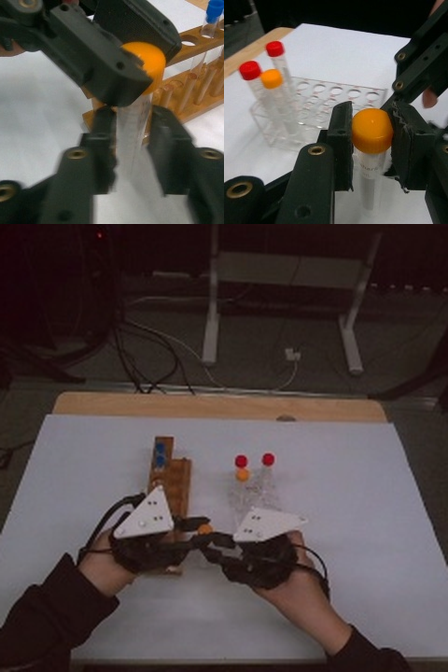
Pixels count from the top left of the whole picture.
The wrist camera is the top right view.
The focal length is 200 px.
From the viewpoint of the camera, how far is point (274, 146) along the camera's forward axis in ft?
0.978

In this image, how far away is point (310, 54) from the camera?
0.477 m

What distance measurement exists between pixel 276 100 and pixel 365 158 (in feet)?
0.521

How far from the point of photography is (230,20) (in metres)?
2.286

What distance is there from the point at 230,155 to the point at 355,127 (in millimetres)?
269

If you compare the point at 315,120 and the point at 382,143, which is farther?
the point at 315,120

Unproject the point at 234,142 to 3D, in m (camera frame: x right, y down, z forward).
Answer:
(-0.149, 0.045, 0.313)

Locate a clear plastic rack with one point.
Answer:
[337,100]

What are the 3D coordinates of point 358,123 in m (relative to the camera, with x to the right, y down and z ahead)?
(0.010, 0.005, 0.085)

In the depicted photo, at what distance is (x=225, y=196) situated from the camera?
0.056 m

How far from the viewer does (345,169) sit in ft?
0.250

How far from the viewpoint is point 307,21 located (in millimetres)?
1417

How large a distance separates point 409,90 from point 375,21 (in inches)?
39.02

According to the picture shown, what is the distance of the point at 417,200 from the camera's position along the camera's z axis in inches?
8.74

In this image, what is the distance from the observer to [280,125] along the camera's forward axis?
10.07 inches

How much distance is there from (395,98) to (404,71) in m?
0.021

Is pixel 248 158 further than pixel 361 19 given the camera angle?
No

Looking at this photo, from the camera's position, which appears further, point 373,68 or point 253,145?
point 373,68
